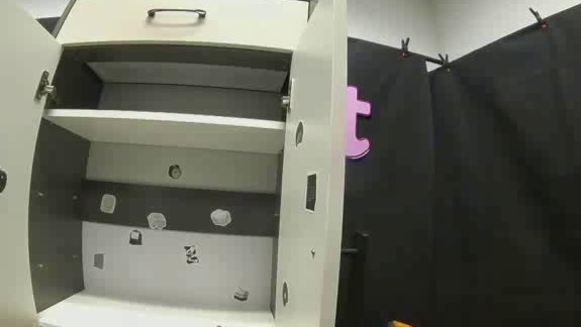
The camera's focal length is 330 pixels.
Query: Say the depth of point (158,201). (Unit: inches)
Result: 30.5 inches
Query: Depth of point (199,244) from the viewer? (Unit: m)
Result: 0.777 meters
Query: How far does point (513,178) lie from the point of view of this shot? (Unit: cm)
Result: 78.6 centimeters
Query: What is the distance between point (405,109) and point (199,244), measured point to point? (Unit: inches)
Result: 32.1 inches
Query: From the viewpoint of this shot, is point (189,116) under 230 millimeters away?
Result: nope
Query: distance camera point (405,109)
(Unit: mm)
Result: 1031 millimeters
